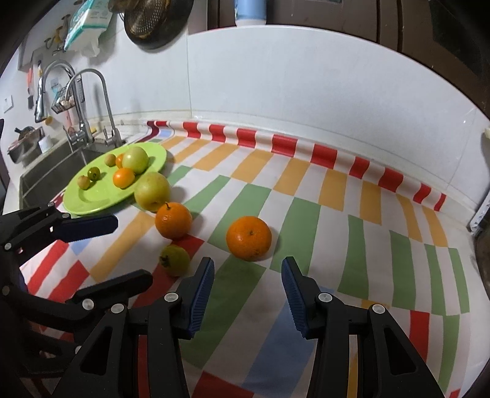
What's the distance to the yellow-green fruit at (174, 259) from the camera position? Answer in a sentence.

The yellow-green fruit at (174, 259) has a depth from the camera of 15.1 cm.

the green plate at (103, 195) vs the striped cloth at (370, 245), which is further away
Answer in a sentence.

As for the green plate at (103, 195) and the striped cloth at (370, 245), the farther away is the green plate.

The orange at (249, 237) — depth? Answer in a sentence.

The camera sees the orange at (249, 237) at a depth of 16.2 cm.

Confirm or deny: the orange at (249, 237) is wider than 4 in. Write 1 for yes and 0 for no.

0

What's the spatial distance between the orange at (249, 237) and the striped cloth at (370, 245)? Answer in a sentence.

The vector from the orange at (249, 237) to the striped cloth at (370, 245) has a length of 15.0 cm.

